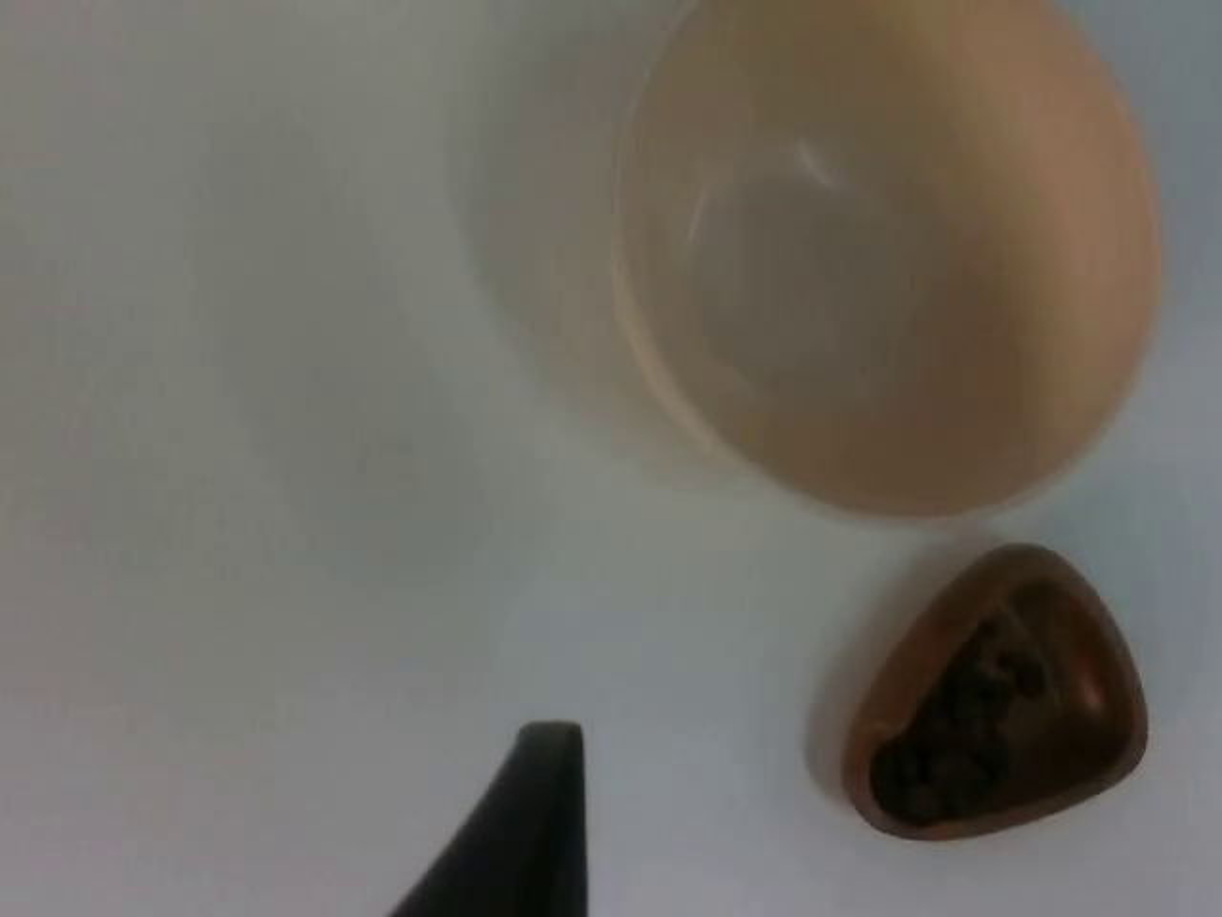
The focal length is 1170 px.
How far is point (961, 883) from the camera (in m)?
0.344
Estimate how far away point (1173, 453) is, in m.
0.371
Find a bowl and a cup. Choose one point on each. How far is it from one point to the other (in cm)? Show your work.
Bowl: at (886, 249), depth ≈ 34.6 cm
Cup: at (991, 715), depth ≈ 33.4 cm
Offset across the image ≈ 13.7 cm
Depth offset = 34.6 − 33.4 = 1.2 cm
Total distance = √(offset across the image² + depth offset²) = √(13.7² + 1.2²) = 13.8 cm
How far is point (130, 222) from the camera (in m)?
0.302
